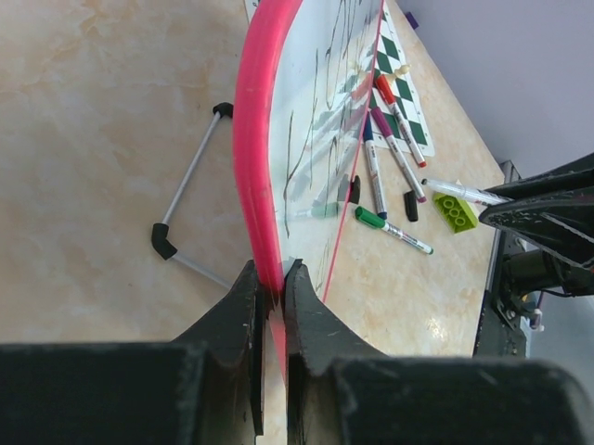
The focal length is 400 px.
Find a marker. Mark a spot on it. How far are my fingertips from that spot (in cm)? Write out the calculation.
Where the fingertips would meet: pixel (273, 274), depth ~ 14.9 cm
Marker: pixel (377, 113), depth ~ 52.3 cm
Ahead = object depth - fingertip depth = 52.3 - 14.9 = 37.4 cm
Right of the fingertips ~ 13.6 cm
Down from the fingertips ~ -16.2 cm
Distance = sqrt(ahead**2 + right**2 + down**2) = sqrt(37.4**2 + 13.6**2 + (-16.2)**2) = 43.0 cm
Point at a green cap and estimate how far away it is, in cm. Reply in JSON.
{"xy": [363, 215], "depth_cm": 43.4}
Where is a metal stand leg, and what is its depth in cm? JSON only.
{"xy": [224, 108], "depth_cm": 35.4}
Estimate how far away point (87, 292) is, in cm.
24.1
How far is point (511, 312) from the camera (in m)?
0.606
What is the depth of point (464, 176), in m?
0.670
